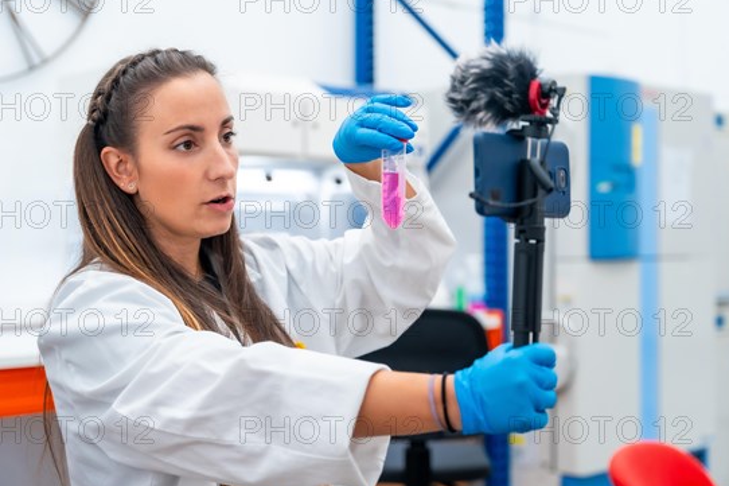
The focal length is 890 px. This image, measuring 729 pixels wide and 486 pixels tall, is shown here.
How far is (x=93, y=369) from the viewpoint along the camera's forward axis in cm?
108

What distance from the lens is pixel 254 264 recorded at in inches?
55.9

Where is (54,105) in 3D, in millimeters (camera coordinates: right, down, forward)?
(-917, -406, 2630)

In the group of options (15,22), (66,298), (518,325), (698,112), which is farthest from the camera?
(698,112)

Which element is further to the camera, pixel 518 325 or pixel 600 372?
pixel 600 372

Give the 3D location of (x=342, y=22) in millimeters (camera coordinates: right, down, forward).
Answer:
(-90, -897, 3609)

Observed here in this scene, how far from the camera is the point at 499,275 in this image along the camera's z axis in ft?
9.69

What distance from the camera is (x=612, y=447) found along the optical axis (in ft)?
9.93

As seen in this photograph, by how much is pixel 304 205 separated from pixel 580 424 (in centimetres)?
115

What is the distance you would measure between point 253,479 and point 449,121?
2449 mm

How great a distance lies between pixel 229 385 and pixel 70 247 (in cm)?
171

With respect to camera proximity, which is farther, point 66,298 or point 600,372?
point 600,372

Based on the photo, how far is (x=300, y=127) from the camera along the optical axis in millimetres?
2736

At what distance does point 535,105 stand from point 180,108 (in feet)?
1.56

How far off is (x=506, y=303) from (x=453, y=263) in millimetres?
365

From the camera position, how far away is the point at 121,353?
1.04m

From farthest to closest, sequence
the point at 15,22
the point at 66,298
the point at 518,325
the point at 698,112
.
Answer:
1. the point at 698,112
2. the point at 15,22
3. the point at 66,298
4. the point at 518,325

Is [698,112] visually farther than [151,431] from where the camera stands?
Yes

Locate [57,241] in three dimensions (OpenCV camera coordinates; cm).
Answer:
(-93, 0, 269)

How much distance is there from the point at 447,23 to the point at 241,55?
3.35 ft

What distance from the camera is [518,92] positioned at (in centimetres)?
112

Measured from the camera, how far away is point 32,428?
1.97 metres

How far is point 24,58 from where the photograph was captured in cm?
258
